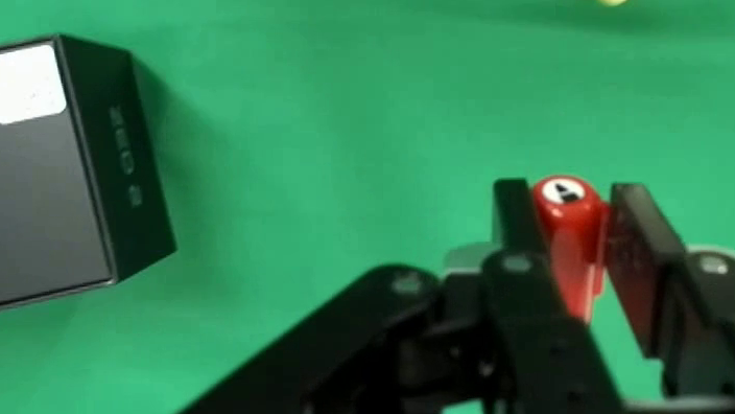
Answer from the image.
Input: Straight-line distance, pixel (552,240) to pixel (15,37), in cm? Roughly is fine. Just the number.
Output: 31
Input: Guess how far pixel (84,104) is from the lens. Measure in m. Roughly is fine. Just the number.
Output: 0.31
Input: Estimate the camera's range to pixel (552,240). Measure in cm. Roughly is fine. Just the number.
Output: 16
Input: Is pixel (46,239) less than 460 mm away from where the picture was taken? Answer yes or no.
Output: Yes.
